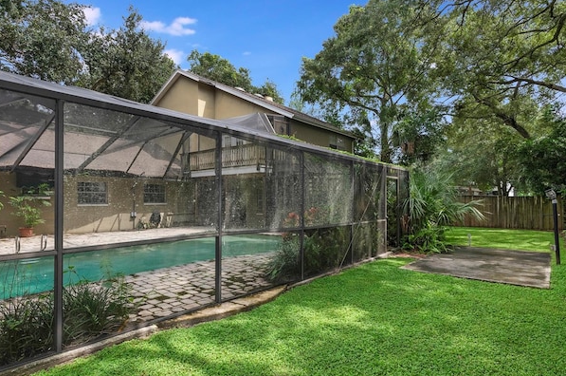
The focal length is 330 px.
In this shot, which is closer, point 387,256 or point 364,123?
point 387,256

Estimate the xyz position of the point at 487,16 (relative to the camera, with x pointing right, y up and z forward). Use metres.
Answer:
(6.06, 5.06, 9.72)

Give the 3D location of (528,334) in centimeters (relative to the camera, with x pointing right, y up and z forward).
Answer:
(236, -141, 317)

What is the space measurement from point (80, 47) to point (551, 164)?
63.1 feet

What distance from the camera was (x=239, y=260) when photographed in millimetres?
4979

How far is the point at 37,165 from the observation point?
2.58 meters

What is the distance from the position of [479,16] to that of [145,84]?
15305 mm

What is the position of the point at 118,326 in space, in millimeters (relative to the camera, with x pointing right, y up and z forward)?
(-1567, -1318, 3138)

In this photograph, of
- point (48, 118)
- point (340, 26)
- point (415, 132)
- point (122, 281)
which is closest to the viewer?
point (48, 118)

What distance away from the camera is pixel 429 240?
26.8ft

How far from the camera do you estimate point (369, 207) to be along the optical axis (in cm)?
673

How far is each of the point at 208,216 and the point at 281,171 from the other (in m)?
1.46

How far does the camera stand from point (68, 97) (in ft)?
8.35

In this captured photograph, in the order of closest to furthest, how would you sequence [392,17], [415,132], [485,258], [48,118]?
[48,118] < [485,258] < [392,17] < [415,132]

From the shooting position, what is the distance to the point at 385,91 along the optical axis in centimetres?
1741

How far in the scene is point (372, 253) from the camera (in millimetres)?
6960

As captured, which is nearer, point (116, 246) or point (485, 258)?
point (116, 246)

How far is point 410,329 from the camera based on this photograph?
10.8ft

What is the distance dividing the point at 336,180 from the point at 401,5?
230 inches

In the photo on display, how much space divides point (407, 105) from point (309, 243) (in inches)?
567

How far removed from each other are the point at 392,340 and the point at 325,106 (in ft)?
57.3

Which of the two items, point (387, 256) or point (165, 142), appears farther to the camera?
point (387, 256)

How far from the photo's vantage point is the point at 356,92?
59.9ft
